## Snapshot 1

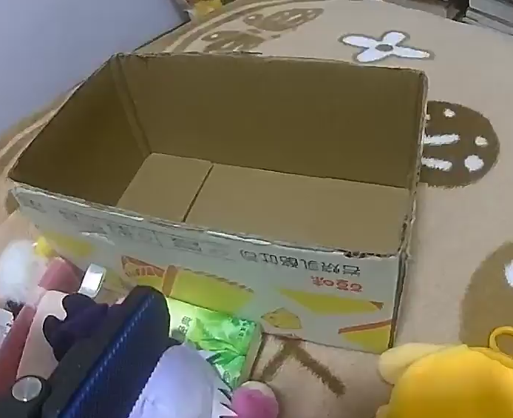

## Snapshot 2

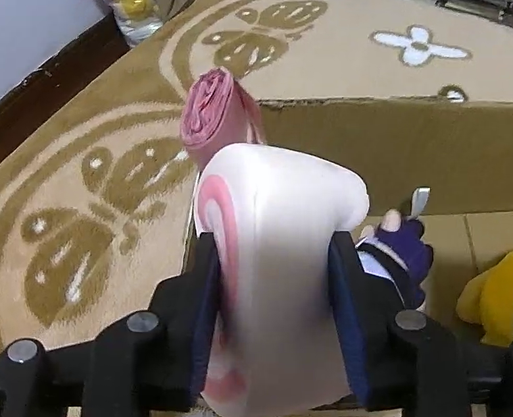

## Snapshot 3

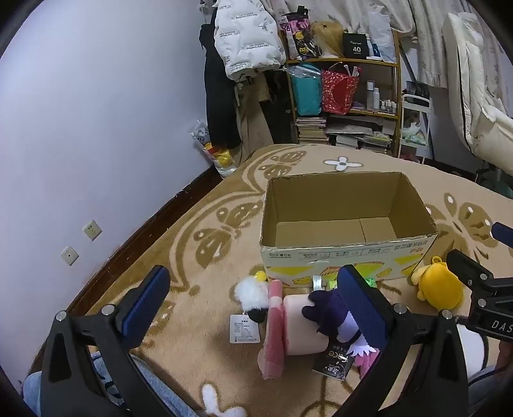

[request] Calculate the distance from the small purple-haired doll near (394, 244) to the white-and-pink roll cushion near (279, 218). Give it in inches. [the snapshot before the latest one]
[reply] 5.7 in
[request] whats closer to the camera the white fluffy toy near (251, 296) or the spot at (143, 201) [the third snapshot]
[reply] the white fluffy toy near (251, 296)
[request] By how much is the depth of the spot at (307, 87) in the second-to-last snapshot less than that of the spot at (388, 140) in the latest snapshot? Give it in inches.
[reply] 23.9 in
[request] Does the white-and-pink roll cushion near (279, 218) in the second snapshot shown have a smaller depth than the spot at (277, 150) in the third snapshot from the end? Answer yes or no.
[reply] yes
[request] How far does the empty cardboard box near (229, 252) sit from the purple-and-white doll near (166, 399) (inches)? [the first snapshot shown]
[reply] 3.1 in
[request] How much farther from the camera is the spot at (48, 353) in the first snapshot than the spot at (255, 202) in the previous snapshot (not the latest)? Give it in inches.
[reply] 5.8 in
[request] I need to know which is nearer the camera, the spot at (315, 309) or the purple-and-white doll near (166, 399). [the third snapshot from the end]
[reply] the purple-and-white doll near (166, 399)
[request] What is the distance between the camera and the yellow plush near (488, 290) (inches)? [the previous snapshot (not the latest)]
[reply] 8.3 in
